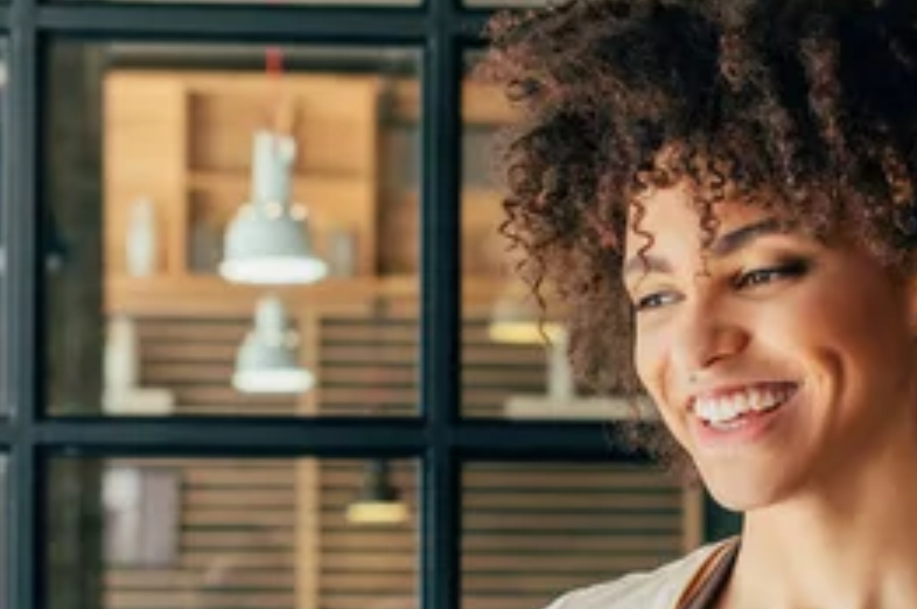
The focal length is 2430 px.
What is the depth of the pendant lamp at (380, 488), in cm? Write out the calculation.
Edge pixels: (377, 460), (377, 525)
Physical span ~ 7.3 cm
Span in the image = 525 - 460 = 65 px
Depth = focal length * physical span / span in the image = 2430 * 7.3 / 65 = 272.9 cm
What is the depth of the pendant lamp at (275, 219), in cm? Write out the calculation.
Edge pixels: (272, 130), (272, 286)
Physical span ~ 17.4 cm
Span in the image = 286 - 130 = 156 px
Depth = focal length * physical span / span in the image = 2430 * 17.4 / 156 = 271.0 cm
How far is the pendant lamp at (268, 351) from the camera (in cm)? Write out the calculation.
Edge pixels: (273, 295), (273, 394)
Physical span ~ 11.2 cm
Span in the image = 394 - 295 = 99 px
Depth = focal length * physical span / span in the image = 2430 * 11.2 / 99 = 274.9 cm
